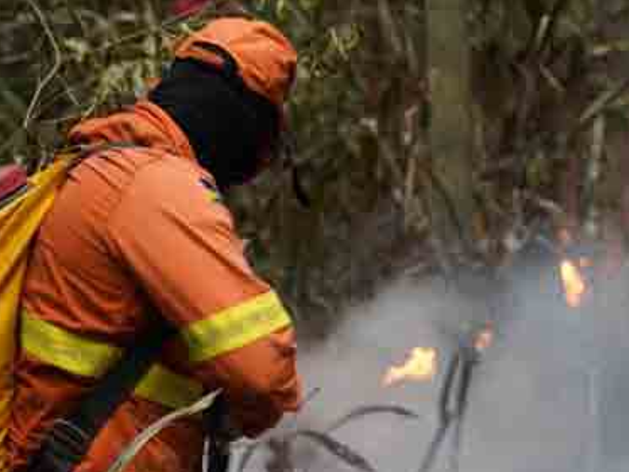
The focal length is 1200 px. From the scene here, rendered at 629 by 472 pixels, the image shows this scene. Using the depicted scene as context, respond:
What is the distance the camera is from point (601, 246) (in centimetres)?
519

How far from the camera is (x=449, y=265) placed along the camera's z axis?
201 inches

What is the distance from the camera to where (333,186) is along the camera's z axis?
624cm

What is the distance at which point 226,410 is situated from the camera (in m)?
2.79

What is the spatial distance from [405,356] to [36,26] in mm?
2191

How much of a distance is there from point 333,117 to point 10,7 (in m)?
1.86

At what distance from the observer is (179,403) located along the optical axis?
9.12ft

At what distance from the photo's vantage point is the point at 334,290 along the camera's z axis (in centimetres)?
580

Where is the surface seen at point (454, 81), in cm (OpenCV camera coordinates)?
(62, -68, 529)

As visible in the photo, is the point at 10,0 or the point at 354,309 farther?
the point at 10,0

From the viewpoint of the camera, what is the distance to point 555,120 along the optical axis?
19.4 feet

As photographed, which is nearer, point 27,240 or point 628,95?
point 27,240

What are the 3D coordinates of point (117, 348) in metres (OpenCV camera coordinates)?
(-0.44, 0.25, 2.71)

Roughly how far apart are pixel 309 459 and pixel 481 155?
5.81 ft

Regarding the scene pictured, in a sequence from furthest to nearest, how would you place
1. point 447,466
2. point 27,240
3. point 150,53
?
point 447,466 > point 150,53 > point 27,240

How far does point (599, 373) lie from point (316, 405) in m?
1.22

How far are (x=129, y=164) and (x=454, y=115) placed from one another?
2.82 meters

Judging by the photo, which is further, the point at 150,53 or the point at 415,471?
the point at 415,471

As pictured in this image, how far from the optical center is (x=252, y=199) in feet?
22.4

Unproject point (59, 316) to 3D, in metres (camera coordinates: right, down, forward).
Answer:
(-0.56, 0.18, 2.66)

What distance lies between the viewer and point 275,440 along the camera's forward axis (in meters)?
4.18

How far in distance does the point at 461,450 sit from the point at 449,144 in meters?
1.36

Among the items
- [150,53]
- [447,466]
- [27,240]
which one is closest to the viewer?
[27,240]
